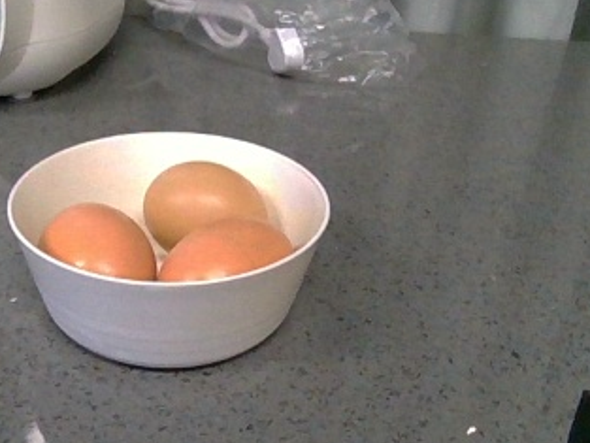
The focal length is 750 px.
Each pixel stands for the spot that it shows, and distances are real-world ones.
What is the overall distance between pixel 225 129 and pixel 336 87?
0.374 feet

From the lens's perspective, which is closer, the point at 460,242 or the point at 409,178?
the point at 460,242

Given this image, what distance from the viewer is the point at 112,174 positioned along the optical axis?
31.7cm

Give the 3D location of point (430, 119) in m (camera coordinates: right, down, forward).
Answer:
(0.086, -0.066, 0.505)

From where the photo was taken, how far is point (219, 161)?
0.325 meters

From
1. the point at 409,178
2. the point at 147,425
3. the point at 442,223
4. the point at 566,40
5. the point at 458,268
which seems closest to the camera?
the point at 147,425

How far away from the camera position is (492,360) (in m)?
0.289

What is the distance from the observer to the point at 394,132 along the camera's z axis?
48.1 cm

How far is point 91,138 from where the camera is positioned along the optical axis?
438 mm

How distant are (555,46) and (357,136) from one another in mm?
297

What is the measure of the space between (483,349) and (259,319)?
0.091 metres

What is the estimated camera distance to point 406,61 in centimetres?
56.2

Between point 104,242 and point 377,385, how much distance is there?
0.109 metres

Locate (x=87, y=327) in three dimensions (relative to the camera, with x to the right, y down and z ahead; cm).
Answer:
(-7.1, 3.6, 25.1)

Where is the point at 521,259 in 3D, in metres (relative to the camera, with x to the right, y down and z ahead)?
(0.101, 0.017, 0.357)

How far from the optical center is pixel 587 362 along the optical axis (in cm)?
29.4

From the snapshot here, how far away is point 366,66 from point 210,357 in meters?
0.343

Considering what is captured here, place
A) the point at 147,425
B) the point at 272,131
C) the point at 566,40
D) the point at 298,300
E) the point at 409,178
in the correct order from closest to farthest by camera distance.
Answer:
the point at 147,425 < the point at 298,300 < the point at 409,178 < the point at 272,131 < the point at 566,40

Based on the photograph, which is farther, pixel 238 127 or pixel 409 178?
pixel 238 127

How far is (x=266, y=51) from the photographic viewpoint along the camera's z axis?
57.9 cm

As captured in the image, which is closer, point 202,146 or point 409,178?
point 202,146

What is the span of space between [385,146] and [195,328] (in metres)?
0.247

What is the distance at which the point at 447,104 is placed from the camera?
53.3 centimetres
